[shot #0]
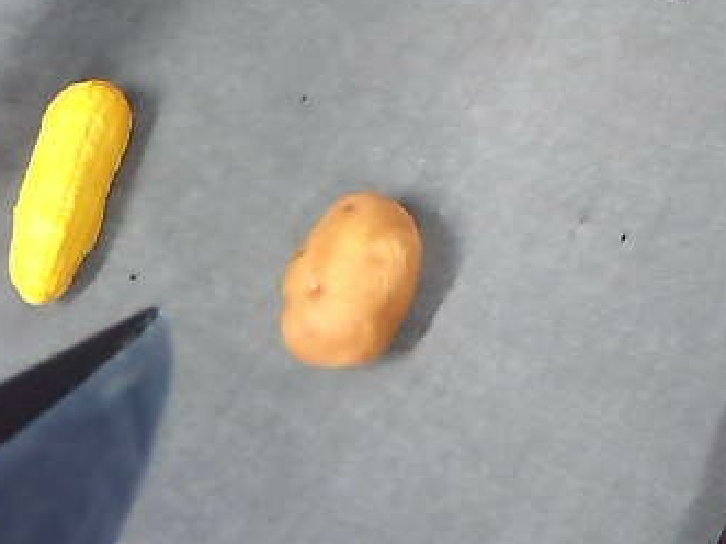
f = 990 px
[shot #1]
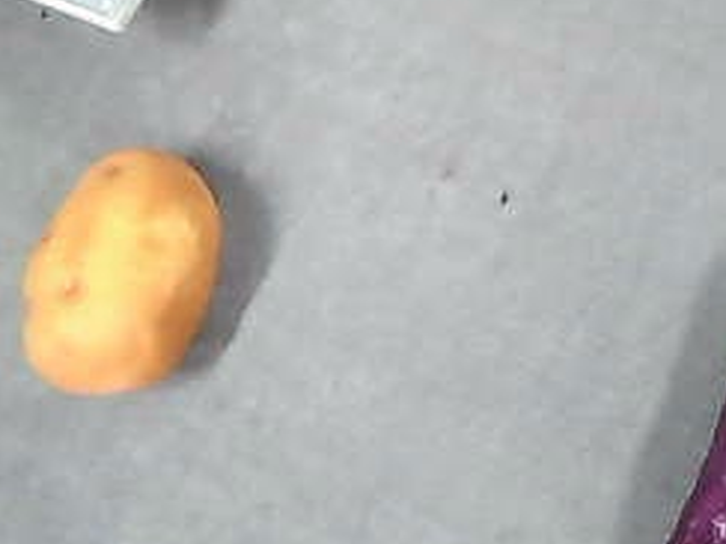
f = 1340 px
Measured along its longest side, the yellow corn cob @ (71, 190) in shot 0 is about 5.3in.
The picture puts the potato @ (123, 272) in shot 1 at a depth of 18.1in.
